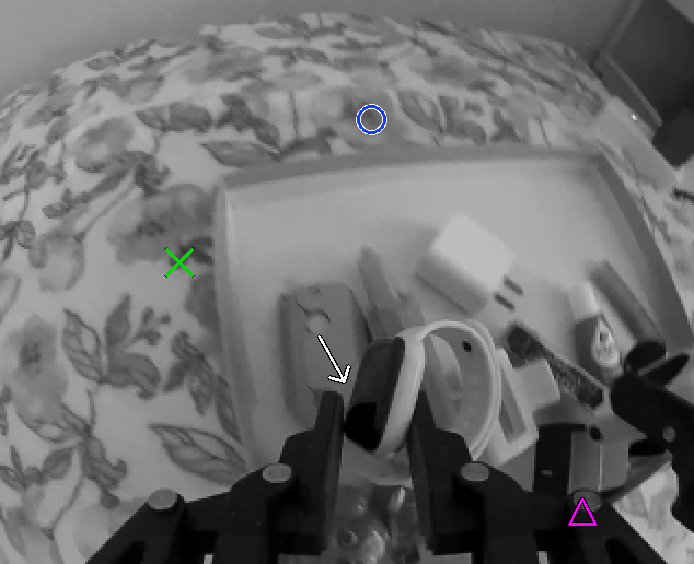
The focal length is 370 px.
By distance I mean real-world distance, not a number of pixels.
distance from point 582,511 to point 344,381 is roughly 118 mm
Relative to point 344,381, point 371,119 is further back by 104 mm.
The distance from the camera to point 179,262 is 208 mm.
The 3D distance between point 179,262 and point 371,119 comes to 172 mm.
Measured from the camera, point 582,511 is 54 mm away.
